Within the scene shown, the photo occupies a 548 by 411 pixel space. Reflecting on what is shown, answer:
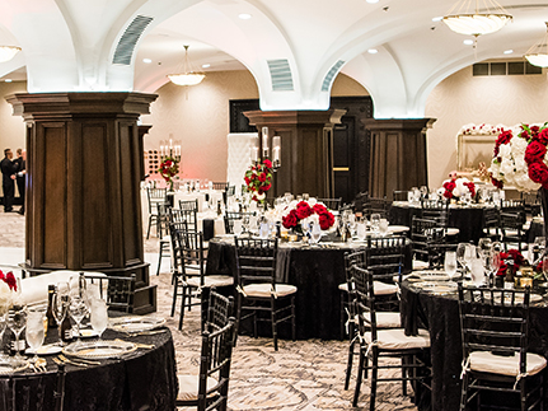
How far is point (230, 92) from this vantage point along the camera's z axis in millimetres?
23332

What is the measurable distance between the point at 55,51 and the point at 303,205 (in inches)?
118

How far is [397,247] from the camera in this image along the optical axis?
300 inches

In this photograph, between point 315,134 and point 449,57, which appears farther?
point 449,57

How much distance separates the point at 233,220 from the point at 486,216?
4367 mm

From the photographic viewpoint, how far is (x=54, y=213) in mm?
8944

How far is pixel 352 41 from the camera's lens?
1366 centimetres

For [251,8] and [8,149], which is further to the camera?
[8,149]

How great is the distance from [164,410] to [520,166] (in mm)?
2775

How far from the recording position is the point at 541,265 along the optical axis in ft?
19.0

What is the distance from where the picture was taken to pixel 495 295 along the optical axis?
5456mm

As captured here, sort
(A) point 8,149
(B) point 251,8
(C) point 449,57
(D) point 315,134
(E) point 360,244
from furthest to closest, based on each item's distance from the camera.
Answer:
(A) point 8,149 > (C) point 449,57 > (D) point 315,134 > (B) point 251,8 > (E) point 360,244

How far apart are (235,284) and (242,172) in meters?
13.2

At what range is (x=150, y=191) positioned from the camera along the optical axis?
55.2 feet

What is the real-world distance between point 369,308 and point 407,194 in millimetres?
12791

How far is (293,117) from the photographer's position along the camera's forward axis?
1434 cm

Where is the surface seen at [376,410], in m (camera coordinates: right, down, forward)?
(0.70, 1.39, 6.08)

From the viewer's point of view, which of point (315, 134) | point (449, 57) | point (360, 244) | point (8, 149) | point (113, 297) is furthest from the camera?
point (8, 149)

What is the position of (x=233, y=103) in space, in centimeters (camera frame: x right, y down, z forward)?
(-110, -272, 2331)

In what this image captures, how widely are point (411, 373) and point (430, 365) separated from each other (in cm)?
43

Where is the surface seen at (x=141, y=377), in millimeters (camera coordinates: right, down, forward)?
(-611, 791, 4016)

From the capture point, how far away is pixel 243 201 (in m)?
13.7
